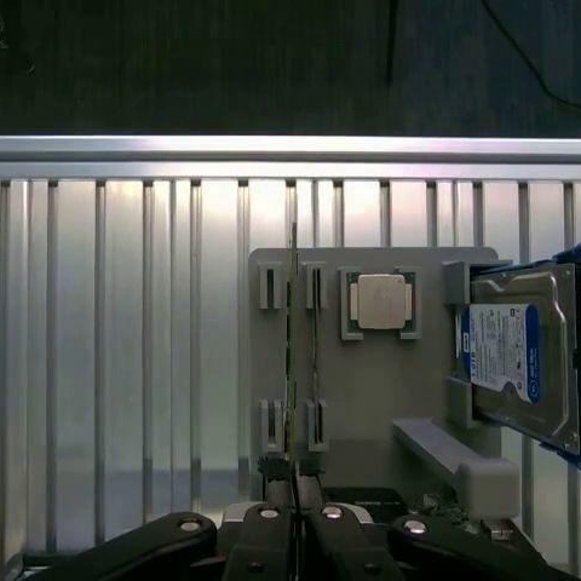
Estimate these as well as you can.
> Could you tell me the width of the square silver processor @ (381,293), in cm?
~3.9 cm
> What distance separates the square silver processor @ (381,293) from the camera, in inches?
~14.9 in
